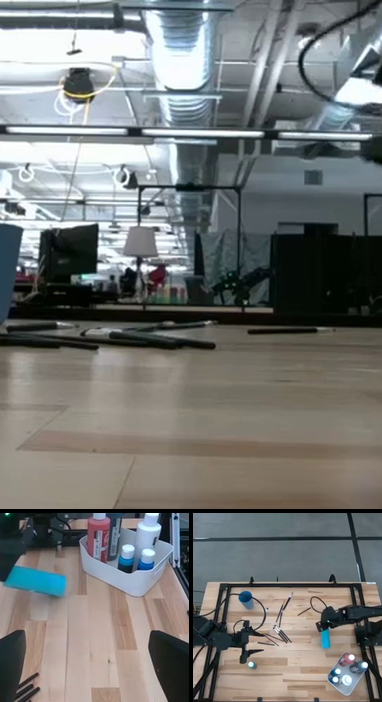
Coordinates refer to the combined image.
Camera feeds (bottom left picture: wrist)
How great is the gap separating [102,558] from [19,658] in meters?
0.483

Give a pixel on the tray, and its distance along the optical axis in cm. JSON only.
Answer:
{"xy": [130, 578], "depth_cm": 50.4}

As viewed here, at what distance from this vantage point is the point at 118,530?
56.4 centimetres

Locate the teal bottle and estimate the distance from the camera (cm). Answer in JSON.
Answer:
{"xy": [33, 582], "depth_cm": 45.2}

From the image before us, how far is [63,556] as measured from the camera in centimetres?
64.7

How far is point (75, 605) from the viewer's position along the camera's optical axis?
512 millimetres

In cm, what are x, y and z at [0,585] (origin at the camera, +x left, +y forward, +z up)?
(23.7, 54.6, 5.4)

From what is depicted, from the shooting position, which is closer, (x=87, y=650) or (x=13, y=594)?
(x=87, y=650)

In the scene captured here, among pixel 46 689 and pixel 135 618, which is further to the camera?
pixel 135 618

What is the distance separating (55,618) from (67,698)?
0.571 ft

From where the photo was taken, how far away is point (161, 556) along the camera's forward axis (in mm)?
566

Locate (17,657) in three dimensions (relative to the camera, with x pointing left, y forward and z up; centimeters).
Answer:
(3.1, 8.9, -2.0)

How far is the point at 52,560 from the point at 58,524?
6.61 inches

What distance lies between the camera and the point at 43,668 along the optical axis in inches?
15.64

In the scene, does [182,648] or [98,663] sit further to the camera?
[98,663]

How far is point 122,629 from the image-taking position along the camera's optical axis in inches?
18.48

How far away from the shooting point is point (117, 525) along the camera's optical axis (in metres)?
0.550

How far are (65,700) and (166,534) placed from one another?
52.1cm

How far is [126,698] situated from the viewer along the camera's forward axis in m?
0.371
